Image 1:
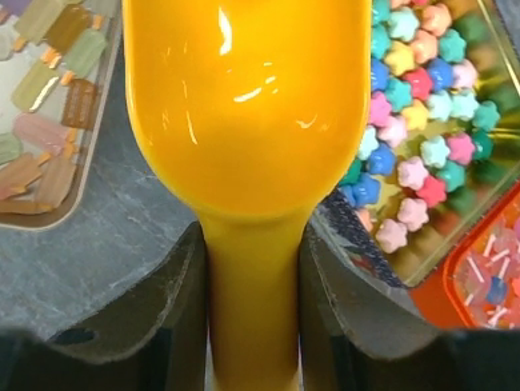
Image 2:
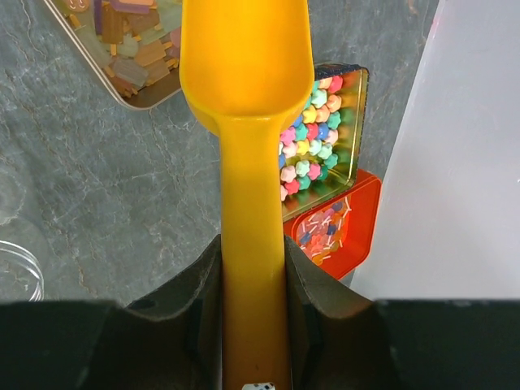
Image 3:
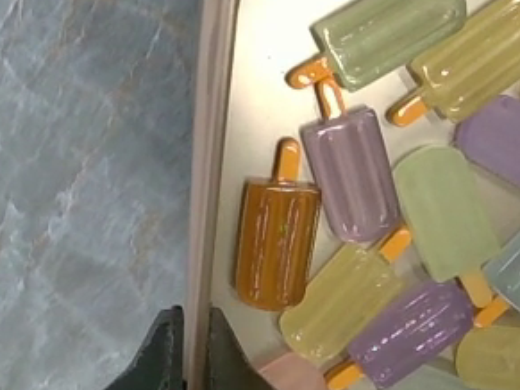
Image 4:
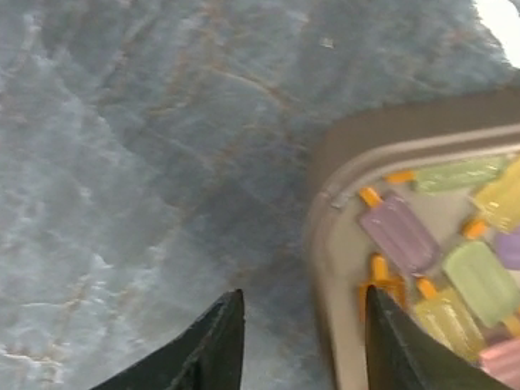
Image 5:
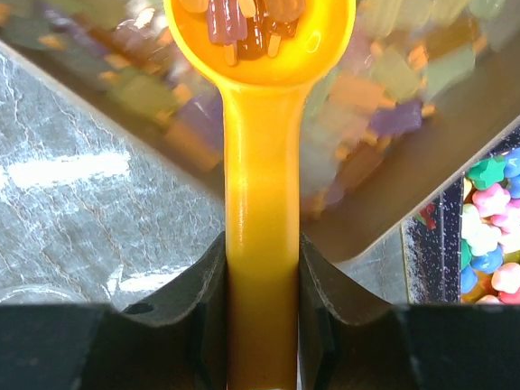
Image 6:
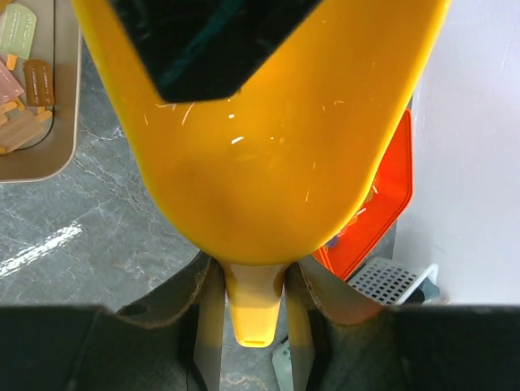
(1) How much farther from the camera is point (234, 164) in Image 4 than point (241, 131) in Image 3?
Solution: 2.3 cm
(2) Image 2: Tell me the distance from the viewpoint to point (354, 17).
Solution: 40.0 cm
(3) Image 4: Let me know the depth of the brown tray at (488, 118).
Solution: 15.1 cm
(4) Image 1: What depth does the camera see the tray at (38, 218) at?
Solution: 26.8 cm
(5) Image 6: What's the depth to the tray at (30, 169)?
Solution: 18.6 cm
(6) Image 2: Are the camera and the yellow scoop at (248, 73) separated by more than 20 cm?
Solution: No
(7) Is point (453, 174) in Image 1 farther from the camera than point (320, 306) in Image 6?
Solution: Yes
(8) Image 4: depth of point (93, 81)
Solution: 16.4 cm
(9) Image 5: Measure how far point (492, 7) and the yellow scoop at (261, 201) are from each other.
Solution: 16.1 cm
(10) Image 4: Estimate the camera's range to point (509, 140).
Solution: 14.7 cm
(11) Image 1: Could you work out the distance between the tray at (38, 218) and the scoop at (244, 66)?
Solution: 17.9 cm
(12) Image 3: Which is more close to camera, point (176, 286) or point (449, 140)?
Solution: Point (449, 140)
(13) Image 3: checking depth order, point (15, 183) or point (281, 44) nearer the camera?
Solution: Point (281, 44)
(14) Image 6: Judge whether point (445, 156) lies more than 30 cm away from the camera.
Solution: Yes
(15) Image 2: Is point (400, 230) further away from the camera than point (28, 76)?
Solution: Yes
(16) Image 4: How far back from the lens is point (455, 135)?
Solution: 14.9 cm
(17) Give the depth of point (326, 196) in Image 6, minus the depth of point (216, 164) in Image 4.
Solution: -7.0 cm
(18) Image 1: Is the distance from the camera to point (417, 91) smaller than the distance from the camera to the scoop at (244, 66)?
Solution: No
